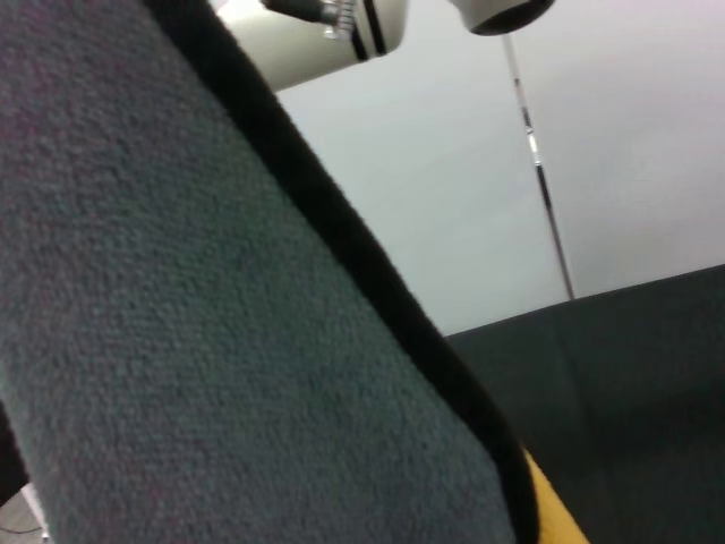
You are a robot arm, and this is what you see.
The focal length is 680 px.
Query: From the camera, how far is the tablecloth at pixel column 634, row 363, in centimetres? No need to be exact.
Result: 56 centimetres
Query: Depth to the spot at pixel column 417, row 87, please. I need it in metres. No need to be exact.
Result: 0.66 metres
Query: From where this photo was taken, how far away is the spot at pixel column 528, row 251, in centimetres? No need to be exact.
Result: 69 centimetres
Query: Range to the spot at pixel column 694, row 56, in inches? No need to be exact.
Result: 24 inches
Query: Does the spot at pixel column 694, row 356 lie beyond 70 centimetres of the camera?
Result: nope
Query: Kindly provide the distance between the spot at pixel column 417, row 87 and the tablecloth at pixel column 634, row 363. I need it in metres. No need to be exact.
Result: 0.32 metres
